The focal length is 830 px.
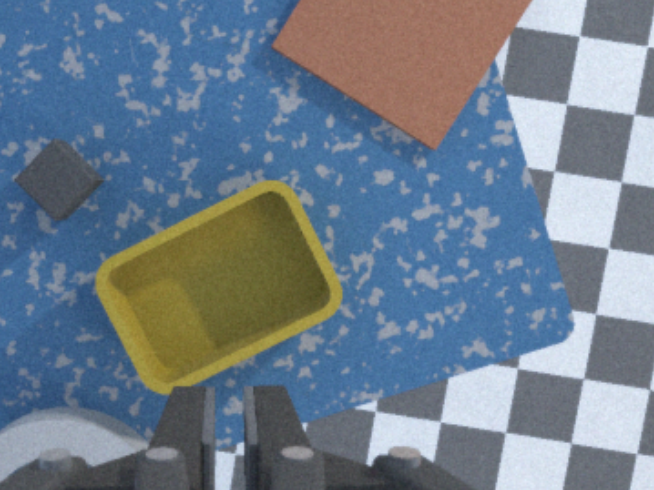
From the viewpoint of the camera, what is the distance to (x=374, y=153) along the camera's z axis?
434mm

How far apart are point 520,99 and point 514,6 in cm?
4.6

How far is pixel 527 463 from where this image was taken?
0.453 meters

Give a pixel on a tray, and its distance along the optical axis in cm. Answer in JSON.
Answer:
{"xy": [219, 286], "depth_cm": 42.8}

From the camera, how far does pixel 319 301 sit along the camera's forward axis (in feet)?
1.388

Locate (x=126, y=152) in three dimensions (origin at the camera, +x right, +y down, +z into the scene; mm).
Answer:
(-104, -48, 422)

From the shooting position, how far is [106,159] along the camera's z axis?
1.381 ft

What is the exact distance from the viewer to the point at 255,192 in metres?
0.394

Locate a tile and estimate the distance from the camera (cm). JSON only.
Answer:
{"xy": [407, 19], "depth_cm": 42.3}

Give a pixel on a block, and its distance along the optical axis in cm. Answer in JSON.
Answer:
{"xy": [59, 179], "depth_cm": 39.2}

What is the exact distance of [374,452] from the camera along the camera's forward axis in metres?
0.445

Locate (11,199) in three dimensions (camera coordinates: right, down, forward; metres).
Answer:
(-0.164, -0.024, 0.418)

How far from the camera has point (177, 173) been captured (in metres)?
0.425

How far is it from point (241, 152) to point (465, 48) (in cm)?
12.4

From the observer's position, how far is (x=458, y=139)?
17.21 inches
